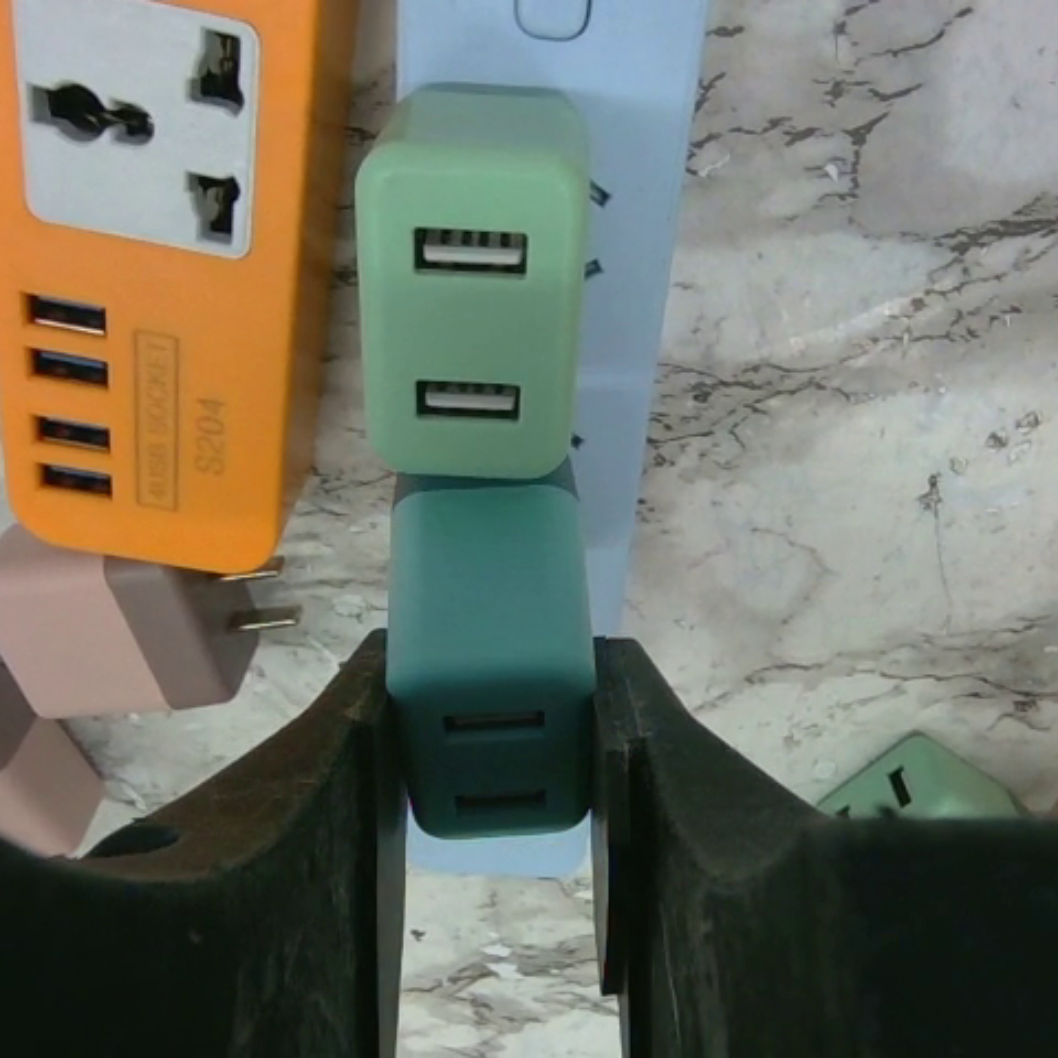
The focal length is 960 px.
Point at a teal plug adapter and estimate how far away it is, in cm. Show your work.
Location: (472, 177)
Opposite edges: (359, 276), (582, 287)
Span in the image = √((582 − 359)² + (287 − 276)²) = 223 px
True span ≈ 2.5 cm
Distance = focal length × true span / span in the image = 960 × 2.5 / 223 = 10.8 cm
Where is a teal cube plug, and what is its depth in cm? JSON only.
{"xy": [920, 783], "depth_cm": 23.4}
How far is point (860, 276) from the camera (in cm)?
18.2
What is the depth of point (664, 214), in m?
0.147
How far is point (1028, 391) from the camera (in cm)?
19.5
